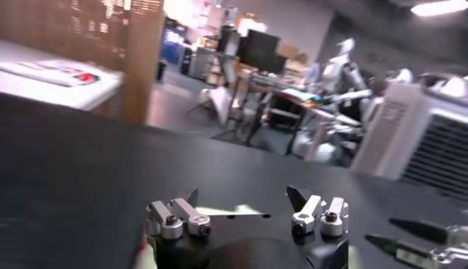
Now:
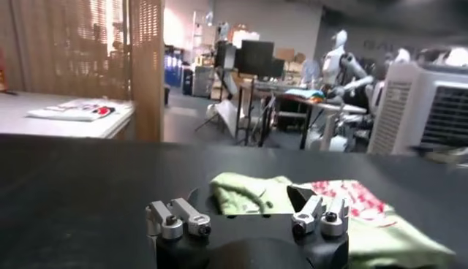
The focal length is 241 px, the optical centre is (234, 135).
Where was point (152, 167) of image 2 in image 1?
[126, 152]
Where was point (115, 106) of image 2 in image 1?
[100, 74]
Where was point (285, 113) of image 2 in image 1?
[279, 111]
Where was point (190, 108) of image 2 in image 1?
[184, 88]
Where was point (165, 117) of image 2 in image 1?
[156, 93]
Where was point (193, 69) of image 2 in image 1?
[194, 49]
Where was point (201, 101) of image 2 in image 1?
[196, 84]
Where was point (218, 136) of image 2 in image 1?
[208, 122]
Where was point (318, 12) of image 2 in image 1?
[329, 15]
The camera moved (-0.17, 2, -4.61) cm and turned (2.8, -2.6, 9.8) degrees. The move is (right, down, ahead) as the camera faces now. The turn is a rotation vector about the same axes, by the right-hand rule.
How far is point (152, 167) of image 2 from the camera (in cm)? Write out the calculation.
Match in image 1: (126, 152)
Lens distortion: small
With the camera's turn undone = (126, 152) rotated by (-2.8, 2.6, -9.8) degrees = (144, 180)
Shift in y = 180 − 167 = 13 px
Pixels from centre = 180 − 135 = 45 px
Depth = (focal length × move down − pixels from centre × move ahead) / shift = (241 × 2 − 45 × (-4.61)) / 13 = (482 − (-207.45)) / 13 = 689.45 / 13 = 53.0 cm
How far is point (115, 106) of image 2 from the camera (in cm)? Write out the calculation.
Match in image 1: (100, 74)
Lens distortion: small
With the camera's turn undone = (100, 74) rotated by (-2.8, 2.6, -9.8) degrees = (108, 110)
Shift in x = 108 − 115 = -7 px, too small to triangulate
Depth by eye ≈ 99.1 cm
